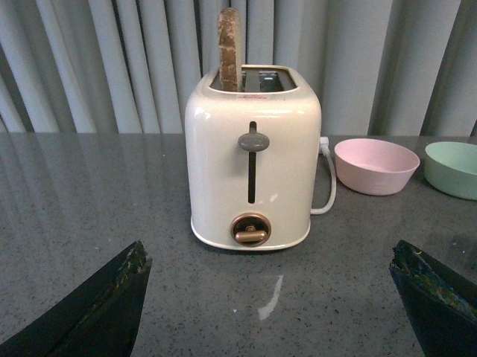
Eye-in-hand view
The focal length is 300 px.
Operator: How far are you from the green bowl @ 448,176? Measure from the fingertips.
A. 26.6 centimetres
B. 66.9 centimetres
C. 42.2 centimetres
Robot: C.
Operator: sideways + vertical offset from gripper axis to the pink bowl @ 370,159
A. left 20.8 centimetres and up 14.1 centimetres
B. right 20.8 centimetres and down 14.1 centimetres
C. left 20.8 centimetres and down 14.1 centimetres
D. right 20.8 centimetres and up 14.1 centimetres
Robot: B.
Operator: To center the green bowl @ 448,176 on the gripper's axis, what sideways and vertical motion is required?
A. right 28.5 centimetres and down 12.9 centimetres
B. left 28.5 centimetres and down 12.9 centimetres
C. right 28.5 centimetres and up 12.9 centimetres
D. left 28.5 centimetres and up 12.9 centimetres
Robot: A.
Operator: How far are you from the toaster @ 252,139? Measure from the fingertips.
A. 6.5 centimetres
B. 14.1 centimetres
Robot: B.
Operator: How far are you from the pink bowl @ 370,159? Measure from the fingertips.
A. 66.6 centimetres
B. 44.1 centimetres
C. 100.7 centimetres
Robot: B.
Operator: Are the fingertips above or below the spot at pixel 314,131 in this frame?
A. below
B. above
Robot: A.
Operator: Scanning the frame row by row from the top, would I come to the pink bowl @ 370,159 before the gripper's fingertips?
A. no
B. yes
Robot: B.
